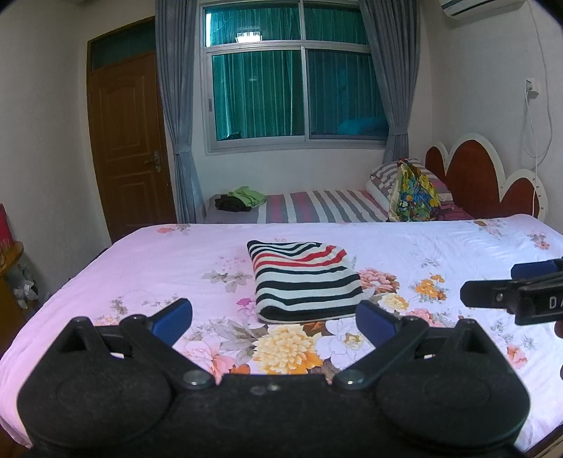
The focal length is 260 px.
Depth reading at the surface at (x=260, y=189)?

2.29 meters

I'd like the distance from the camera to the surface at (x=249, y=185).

2.27 meters

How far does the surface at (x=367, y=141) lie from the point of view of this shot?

2.16 meters

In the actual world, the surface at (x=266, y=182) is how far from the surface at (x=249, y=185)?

0.15 meters

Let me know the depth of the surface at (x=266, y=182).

2.26 meters

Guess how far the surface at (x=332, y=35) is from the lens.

1.79 meters

